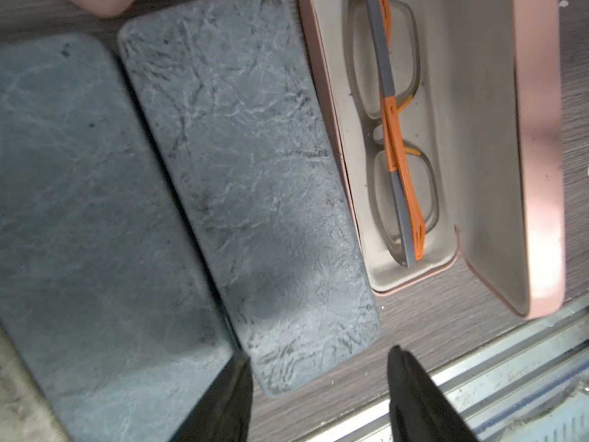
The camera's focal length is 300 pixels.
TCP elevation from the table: 74 mm
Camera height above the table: 157 mm
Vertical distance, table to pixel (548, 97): 82 mm
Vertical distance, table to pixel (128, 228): 37 mm
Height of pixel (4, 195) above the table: 38 mm
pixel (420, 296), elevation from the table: 0 mm
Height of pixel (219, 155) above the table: 36 mm
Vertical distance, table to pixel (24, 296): 37 mm
